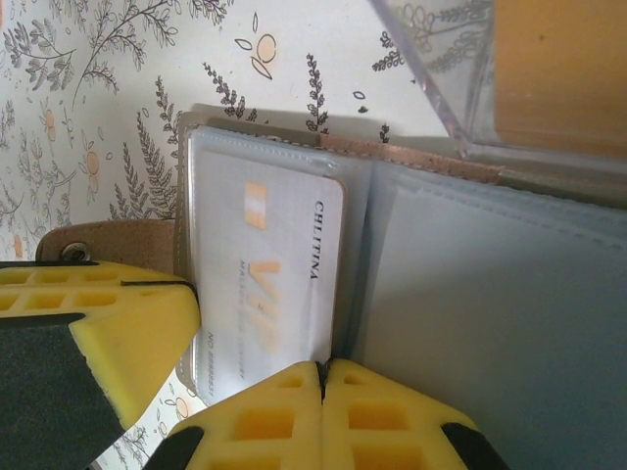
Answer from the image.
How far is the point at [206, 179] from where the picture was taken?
It's roughly 116 mm from the lens.
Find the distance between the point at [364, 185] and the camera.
88 mm, roughly.
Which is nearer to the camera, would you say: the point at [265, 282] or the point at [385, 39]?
Should be the point at [385, 39].
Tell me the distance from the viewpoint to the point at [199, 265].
That's 125 mm.
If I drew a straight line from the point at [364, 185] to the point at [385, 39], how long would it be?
I get 31 mm.
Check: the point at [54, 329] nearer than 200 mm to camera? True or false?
True
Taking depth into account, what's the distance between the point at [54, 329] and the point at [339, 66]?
Approximately 91 mm.
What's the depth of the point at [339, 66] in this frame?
Roughly 89 mm from the viewpoint.
